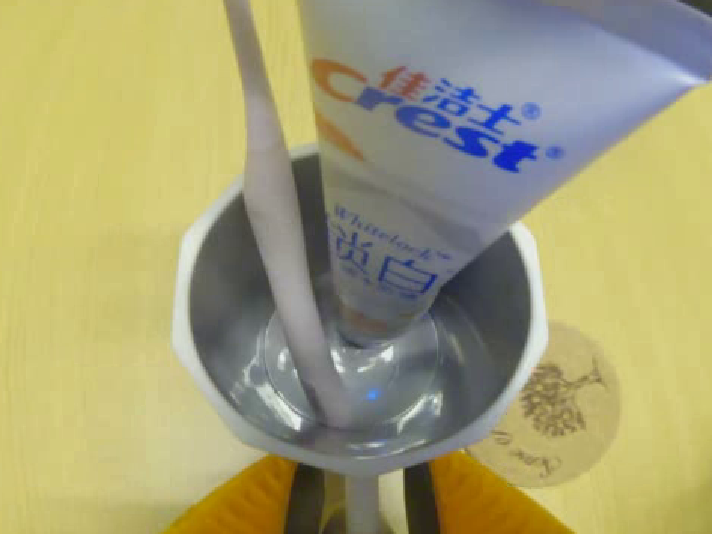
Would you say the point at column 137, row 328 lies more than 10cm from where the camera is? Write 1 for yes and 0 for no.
1
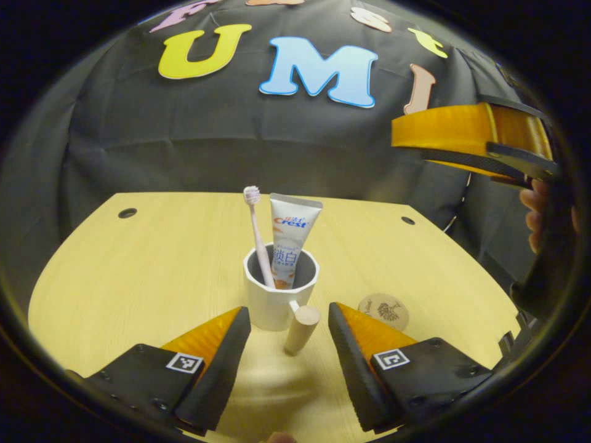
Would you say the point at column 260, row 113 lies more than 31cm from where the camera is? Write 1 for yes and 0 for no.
1
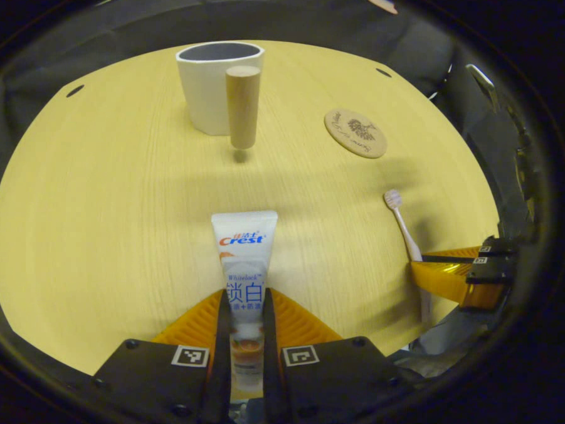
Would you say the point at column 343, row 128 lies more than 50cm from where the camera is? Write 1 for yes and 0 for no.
0
